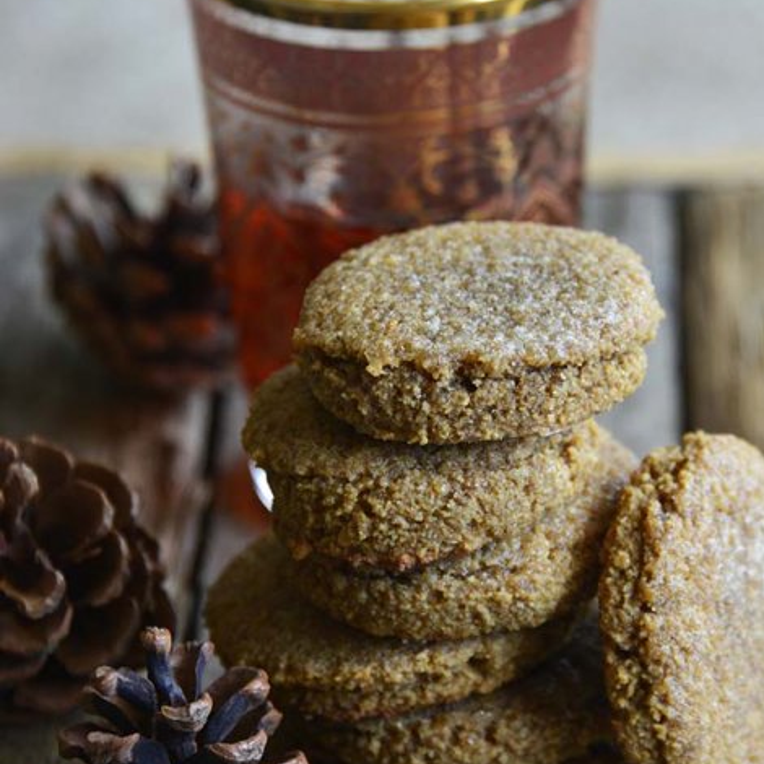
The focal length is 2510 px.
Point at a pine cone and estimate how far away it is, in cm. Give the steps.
Location: (142, 280)
Endpoints: (86, 179), (200, 384)
Apparent size = √((200 - 86)² + (384 - 179)²) = 235 px
Actual size ≈ 4.7 cm
Depth = focal length · actual size / apparent size = 2510 · 4.7 / 235 = 50.2 cm
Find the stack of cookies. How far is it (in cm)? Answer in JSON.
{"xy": [496, 545], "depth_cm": 37.5}
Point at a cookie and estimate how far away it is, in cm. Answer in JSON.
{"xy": [707, 628], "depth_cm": 37.8}
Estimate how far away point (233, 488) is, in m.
0.485
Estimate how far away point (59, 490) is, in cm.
41.1
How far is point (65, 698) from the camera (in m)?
0.412
